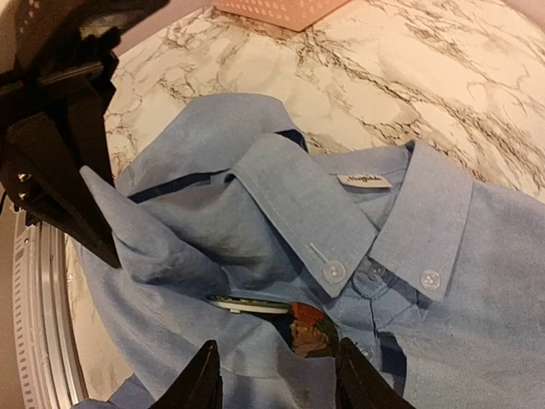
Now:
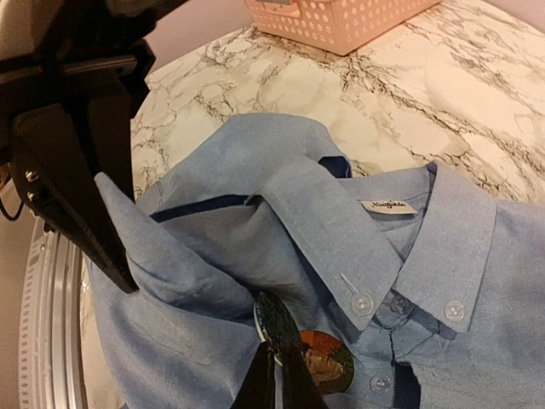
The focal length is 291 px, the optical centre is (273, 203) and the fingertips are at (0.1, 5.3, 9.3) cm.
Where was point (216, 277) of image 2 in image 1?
[188, 252]
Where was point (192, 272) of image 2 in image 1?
[167, 246]
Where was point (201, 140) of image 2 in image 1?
[166, 123]
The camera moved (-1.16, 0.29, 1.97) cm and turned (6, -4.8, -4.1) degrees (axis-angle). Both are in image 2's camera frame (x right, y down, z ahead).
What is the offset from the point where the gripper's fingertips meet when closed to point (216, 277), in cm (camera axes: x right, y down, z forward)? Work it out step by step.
Same point in image 1: (188, 252)
Lens distortion: too large to triangulate
Depth: about 10.9 cm
Right of the camera = (x - centre x) * depth / focal length = (216 - 273) * 10.9 / 291 = -2.1 cm
Down from the camera = (y - centre y) * depth / focal length = (277 - 203) * 10.9 / 291 = 2.8 cm
From the fingertips = (right, down, depth) - fingertips = (-2.1, 2.8, 10.9) - (0.1, 5.3, 9.3) = (-2.2, -2.5, 1.6) cm
Between the fingers? no
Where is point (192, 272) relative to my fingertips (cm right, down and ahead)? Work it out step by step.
Same point in image 1: (167, 246)
Lens distortion: too large to triangulate
Depth: about 10.2 cm
Right of the camera: about -3.0 cm
Down from the camera: about 2.5 cm
From the fingertips = (right, down, depth) - fingertips = (-3.0, 2.5, 10.2) - (0.1, 5.3, 9.3) = (-3.1, -2.8, 0.9) cm
Between the fingers? no
